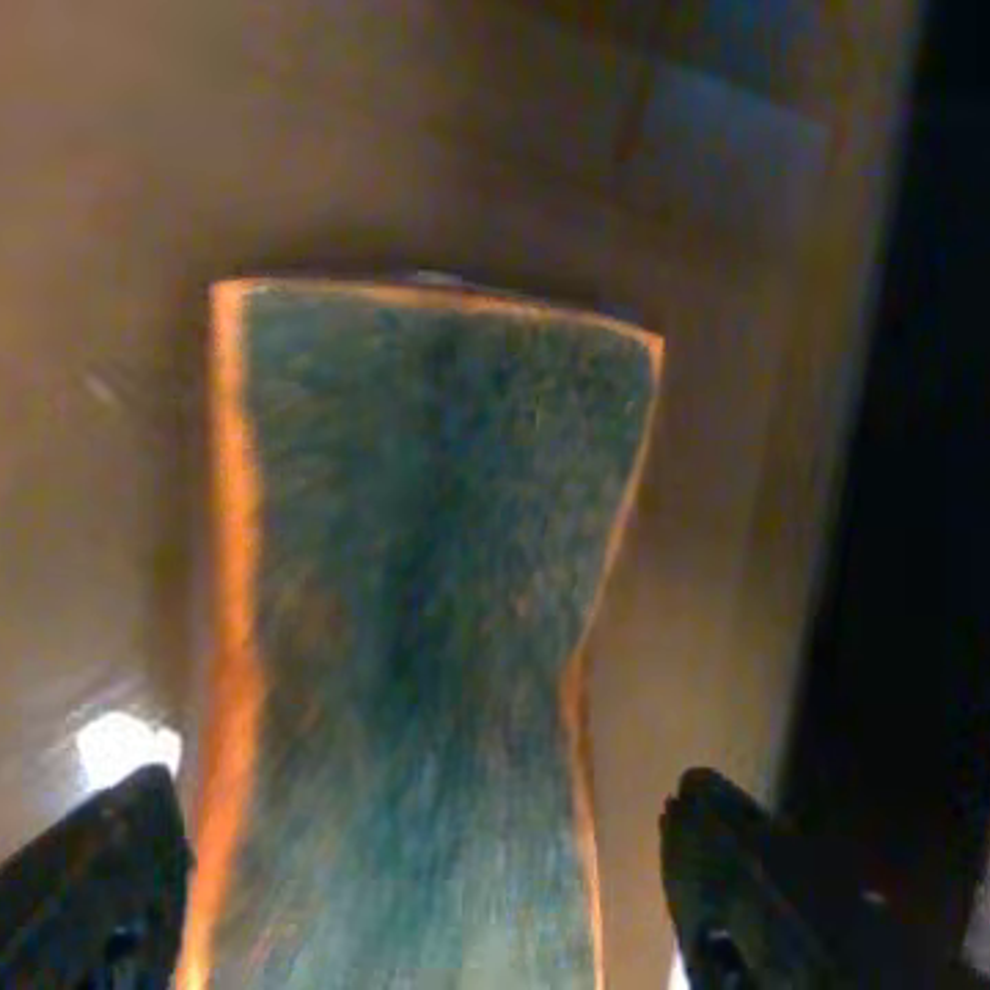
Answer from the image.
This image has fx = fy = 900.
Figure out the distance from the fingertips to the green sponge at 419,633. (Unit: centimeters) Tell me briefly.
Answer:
The separation between the fingertips and the green sponge at 419,633 measures 1.9 centimeters.
